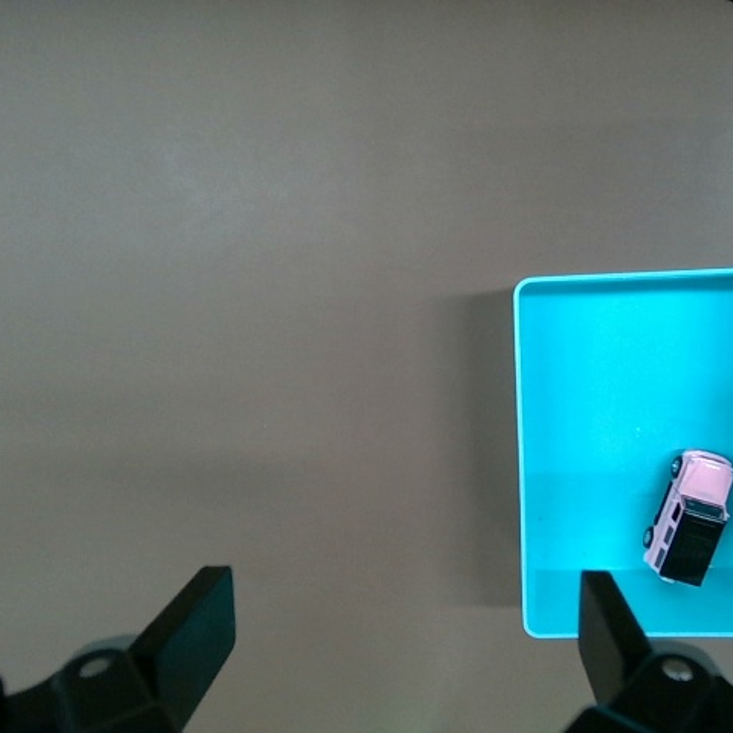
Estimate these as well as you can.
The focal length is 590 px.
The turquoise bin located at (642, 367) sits 57.0 cm from the camera.
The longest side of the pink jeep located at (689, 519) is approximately 12.7 cm.
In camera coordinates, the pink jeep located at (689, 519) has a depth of 54.0 cm.
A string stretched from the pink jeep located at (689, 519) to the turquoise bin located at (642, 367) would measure 14.8 cm.
